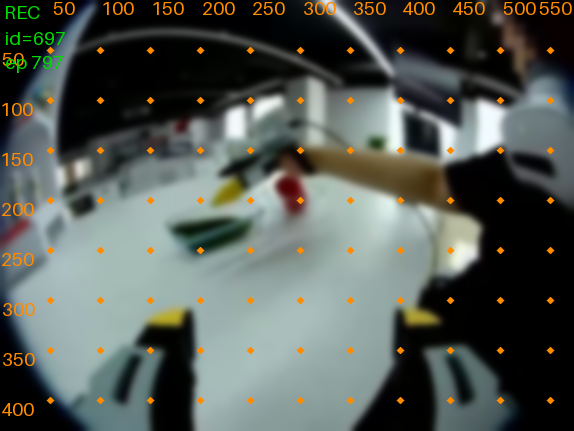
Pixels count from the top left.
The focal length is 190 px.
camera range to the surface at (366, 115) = 3.95 m.
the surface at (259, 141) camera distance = 0.31 m.
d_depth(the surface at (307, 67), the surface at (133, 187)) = 2.37 m.
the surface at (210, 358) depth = 0.15 m.
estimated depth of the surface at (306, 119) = 3.81 m.
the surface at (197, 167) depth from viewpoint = 2.15 m.
